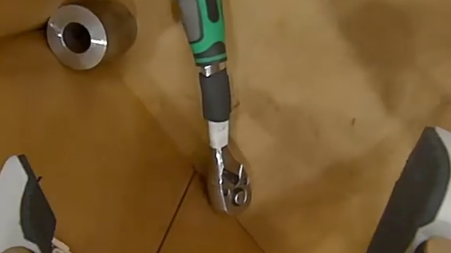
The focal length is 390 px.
<question>Guess the length of the small metal cylinder seen at column 93, row 33.
A) 1.4 inches
B) 2.3 inches</question>
<answer>B)</answer>
<question>I'm curious how wide the small metal cylinder seen at column 93, row 33 is.
A) 2.1 inches
B) 0.7 inches
C) 1.0 inches
D) 1.5 inches</question>
<answer>D)</answer>
<question>Estimate depth: the small metal cylinder seen at column 93, row 33.
A) 9.1 inches
B) 17.8 inches</question>
<answer>A)</answer>
